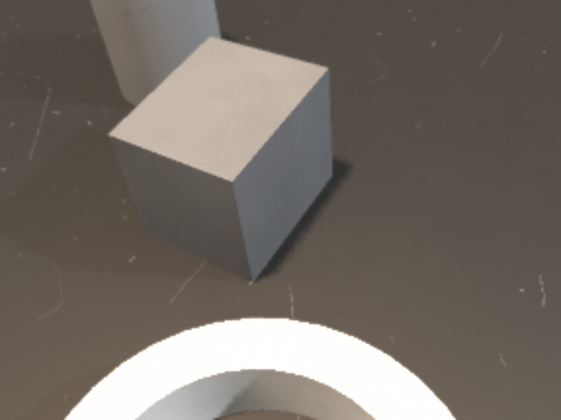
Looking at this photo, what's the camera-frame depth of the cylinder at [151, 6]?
23.8 centimeters.
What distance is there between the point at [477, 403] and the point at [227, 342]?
6.9 centimeters.
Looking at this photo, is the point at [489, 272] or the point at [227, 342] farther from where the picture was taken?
The point at [489, 272].
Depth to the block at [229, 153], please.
18.2 centimeters.
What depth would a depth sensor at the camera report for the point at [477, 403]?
17.6 centimeters.
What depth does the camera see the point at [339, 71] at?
27.8 centimeters.
